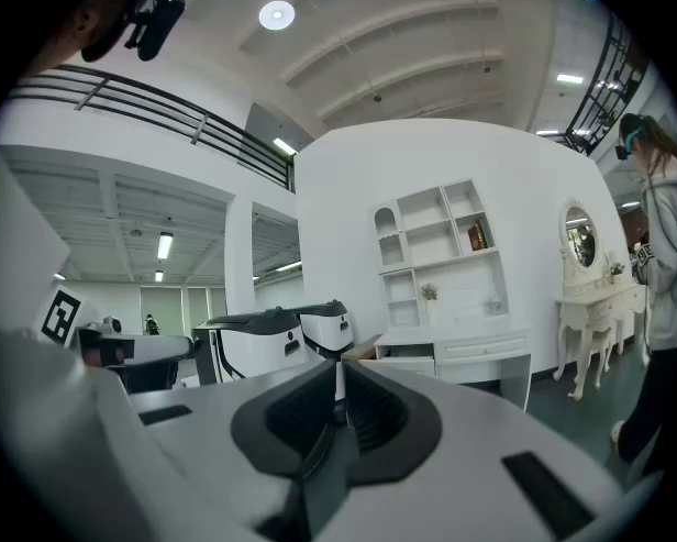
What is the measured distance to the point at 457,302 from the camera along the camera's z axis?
1.28 metres

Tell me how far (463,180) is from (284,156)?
2929 mm

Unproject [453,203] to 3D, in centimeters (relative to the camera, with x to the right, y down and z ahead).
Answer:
(109.3, -64.9, 134.5)

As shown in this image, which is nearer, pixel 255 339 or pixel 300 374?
pixel 300 374

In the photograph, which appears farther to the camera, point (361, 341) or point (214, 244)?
point (214, 244)

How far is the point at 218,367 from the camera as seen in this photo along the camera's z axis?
2.372 ft

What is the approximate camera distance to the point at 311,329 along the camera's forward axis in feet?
4.36

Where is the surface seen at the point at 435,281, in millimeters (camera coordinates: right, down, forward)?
(901, 98, 1406)

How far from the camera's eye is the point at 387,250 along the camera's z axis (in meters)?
1.43

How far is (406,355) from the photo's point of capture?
123.1cm

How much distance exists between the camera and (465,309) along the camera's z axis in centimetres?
124.2

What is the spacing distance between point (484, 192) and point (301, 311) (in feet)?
6.74

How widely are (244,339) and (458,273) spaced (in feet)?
5.58

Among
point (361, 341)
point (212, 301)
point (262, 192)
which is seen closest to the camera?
point (361, 341)

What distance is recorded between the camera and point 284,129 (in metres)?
3.68

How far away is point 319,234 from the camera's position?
2183 millimetres

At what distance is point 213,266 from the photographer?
4.06 metres

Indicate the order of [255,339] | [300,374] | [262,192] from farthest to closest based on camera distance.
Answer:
[262,192], [255,339], [300,374]

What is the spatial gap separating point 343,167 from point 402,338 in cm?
217.7

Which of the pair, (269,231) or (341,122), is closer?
(269,231)

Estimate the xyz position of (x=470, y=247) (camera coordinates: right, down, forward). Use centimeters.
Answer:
(118.3, -21.5, 124.9)

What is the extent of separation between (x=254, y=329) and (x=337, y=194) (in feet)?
6.24

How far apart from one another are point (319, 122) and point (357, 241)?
4902 millimetres
